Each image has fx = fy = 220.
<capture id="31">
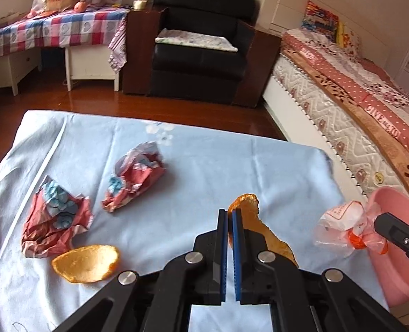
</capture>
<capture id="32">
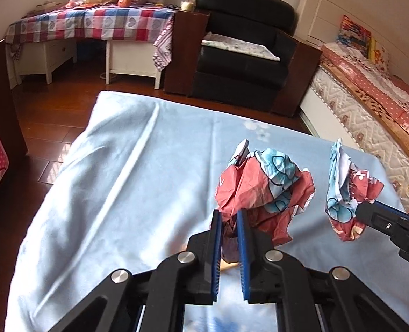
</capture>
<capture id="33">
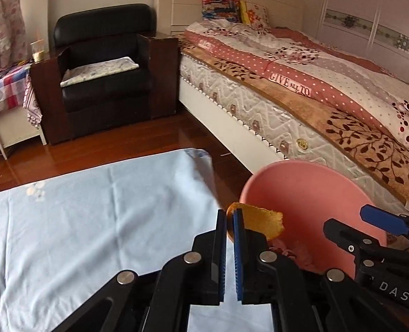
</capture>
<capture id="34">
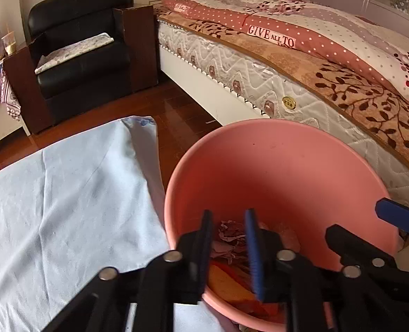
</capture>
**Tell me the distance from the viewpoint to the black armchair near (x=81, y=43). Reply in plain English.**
Measured from the camera, the black armchair near (x=81, y=43) is 101 centimetres away.

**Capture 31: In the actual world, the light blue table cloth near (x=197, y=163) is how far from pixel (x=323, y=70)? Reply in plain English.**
The direct distance between the light blue table cloth near (x=197, y=163) and pixel (x=323, y=70) works out to 94 centimetres.

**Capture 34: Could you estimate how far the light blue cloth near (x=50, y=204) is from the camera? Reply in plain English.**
The depth of the light blue cloth near (x=50, y=204) is 21 centimetres.

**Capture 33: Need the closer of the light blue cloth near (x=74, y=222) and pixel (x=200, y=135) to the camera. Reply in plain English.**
Between the light blue cloth near (x=74, y=222) and pixel (x=200, y=135), the one more in the foreground is the light blue cloth near (x=74, y=222).

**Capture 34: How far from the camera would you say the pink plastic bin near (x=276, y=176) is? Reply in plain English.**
The pink plastic bin near (x=276, y=176) sits 29 centimetres from the camera.

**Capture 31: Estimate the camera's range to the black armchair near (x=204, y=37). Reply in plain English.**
The camera is separated from the black armchair near (x=204, y=37) by 125 centimetres.

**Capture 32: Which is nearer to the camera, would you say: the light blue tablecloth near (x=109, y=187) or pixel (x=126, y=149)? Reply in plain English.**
Of pixel (x=126, y=149) and the light blue tablecloth near (x=109, y=187), the one nearer the lens is the light blue tablecloth near (x=109, y=187).

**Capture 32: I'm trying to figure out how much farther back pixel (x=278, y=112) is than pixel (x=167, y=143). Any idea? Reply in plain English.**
Along the optical axis, pixel (x=278, y=112) is offset behind pixel (x=167, y=143) by 111 centimetres.

